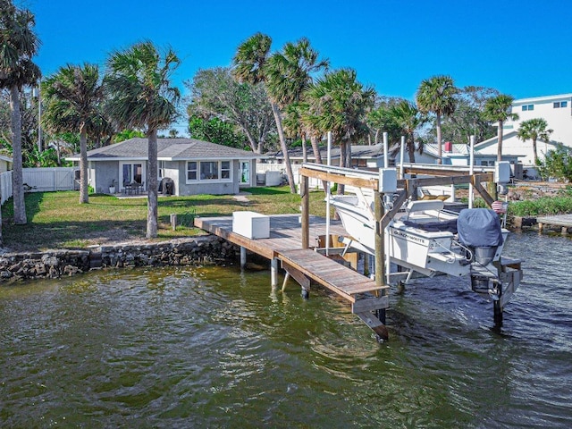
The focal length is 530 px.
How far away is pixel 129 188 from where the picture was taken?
93.5 feet

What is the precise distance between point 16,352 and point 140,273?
5839 millimetres

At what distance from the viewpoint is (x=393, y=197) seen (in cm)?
1080

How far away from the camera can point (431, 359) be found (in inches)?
381

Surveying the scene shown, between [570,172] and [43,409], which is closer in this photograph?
[43,409]

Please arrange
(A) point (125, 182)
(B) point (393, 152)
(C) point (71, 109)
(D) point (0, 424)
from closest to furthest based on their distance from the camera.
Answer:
1. (D) point (0, 424)
2. (C) point (71, 109)
3. (A) point (125, 182)
4. (B) point (393, 152)

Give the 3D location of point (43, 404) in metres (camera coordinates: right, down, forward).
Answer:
(-3.65, 2.85, 8.02)

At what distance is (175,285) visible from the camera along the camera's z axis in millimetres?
14383

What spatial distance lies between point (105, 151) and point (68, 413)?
79.7 ft

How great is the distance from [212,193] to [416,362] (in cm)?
2077

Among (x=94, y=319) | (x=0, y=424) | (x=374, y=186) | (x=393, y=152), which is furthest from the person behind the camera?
(x=393, y=152)

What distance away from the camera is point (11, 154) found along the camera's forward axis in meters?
37.0

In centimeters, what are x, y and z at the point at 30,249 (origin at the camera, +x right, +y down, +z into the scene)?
(-735, 102, 1538)

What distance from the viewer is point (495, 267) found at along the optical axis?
10906 millimetres

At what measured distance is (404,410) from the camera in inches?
312

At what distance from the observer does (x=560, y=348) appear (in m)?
10.1

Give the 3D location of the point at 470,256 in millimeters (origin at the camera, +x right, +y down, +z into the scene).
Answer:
(3505, 789, 10141)

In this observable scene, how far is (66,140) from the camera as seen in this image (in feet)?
142

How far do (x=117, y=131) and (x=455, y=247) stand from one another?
12.0 metres

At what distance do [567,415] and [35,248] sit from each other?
13939mm

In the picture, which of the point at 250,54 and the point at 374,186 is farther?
the point at 250,54

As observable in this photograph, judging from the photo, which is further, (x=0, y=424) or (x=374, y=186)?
(x=374, y=186)

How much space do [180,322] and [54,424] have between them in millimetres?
4260
